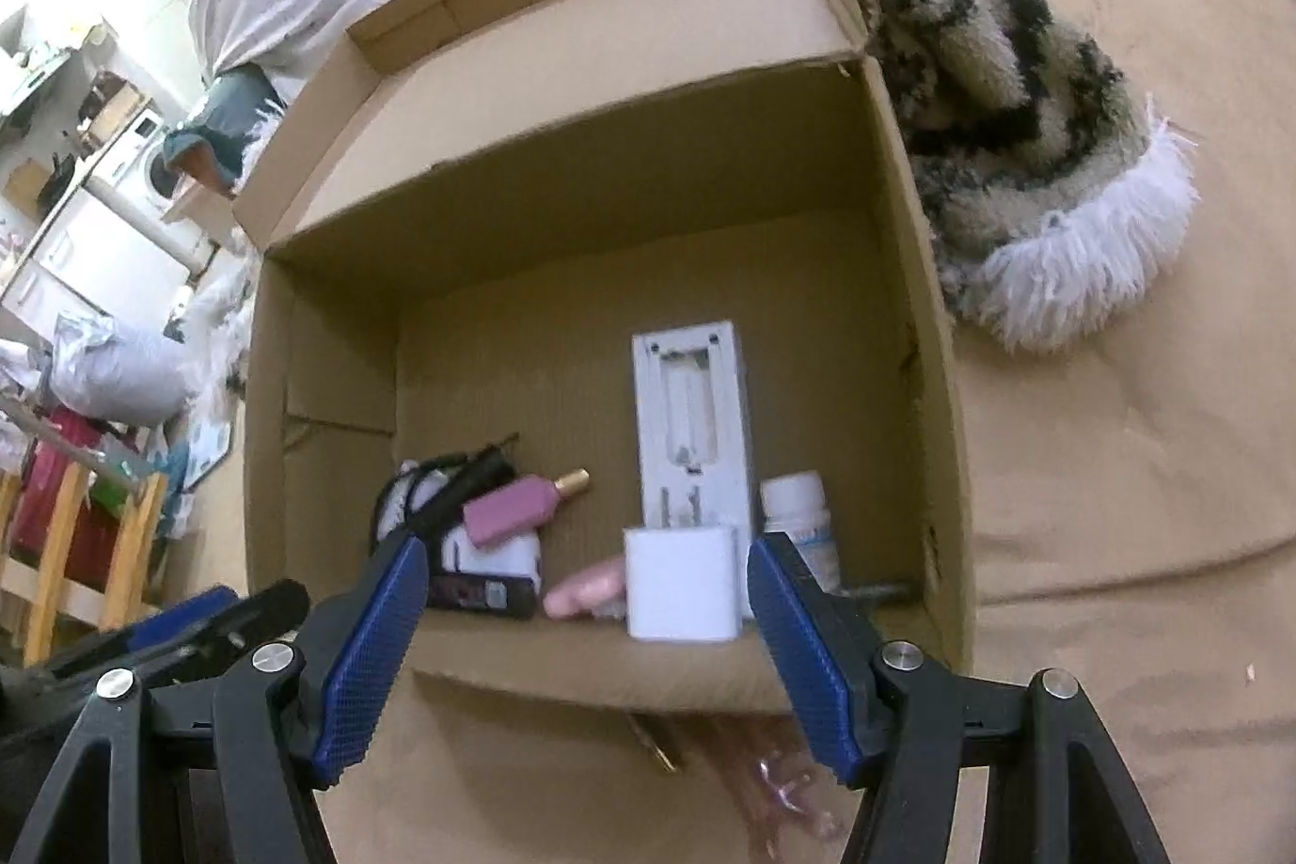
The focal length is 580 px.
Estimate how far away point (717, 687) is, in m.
0.14
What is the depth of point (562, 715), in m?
0.22
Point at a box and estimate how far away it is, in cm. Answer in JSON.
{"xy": [624, 121], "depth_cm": 17.5}
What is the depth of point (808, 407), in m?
0.22
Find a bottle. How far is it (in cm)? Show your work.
Position in the image: (526, 504)
Opposite edges: (465, 530), (589, 476)
Span in pixels = √((589 − 465)² + (530 − 476)²) = 135 px
Real span ≈ 6.1 cm
Depth = focal length × real span ÷ span in pixels = 580 × 6.1 ÷ 135 = 26.2 cm
